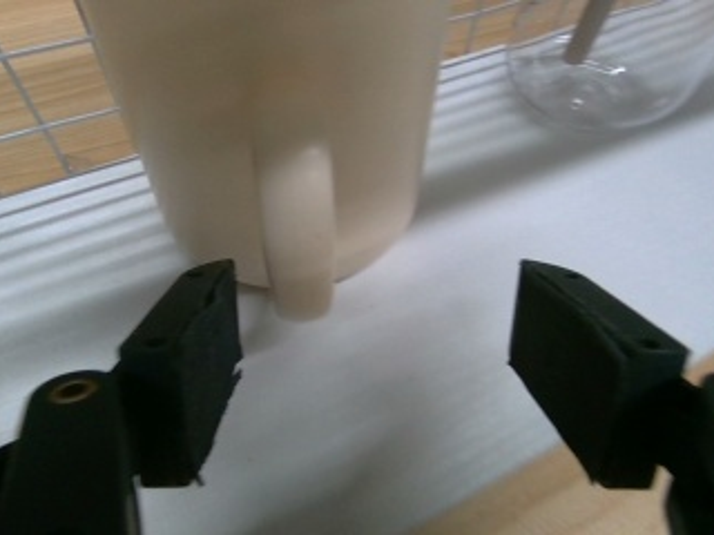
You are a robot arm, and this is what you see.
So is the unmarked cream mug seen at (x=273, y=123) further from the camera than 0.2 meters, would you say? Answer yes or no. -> no
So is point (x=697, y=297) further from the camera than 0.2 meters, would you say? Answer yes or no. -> no
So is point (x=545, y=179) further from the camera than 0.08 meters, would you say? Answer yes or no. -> yes
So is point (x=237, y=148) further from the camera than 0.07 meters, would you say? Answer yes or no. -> yes
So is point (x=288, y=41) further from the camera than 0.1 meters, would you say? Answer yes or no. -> no
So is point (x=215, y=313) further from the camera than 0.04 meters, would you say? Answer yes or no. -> yes
